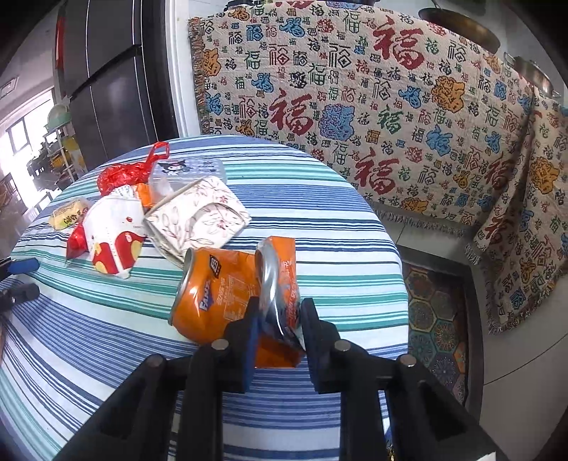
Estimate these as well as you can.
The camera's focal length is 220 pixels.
The range from the camera to the crushed orange can at x=220, y=291 is 11.0 cm.
Of the pair the spot at pixel x=269, y=305 and the spot at pixel x=140, y=343, the one farther out is the spot at pixel x=140, y=343.
The camera is separated from the spot at pixel x=375, y=93 by 37.6 cm.
In camera coordinates, the spot at pixel x=143, y=82 has a depth of 45.4 cm.
Depth-wise, of the spot at pixel x=307, y=202 and the spot at pixel x=122, y=395, the nearer is the spot at pixel x=122, y=395.
distance from the crushed orange can at x=220, y=291 to the spot at pixel x=122, y=395 is roughly 7.4 cm
In camera coordinates, the spot at pixel x=402, y=341 has a depth of 13.2 cm.
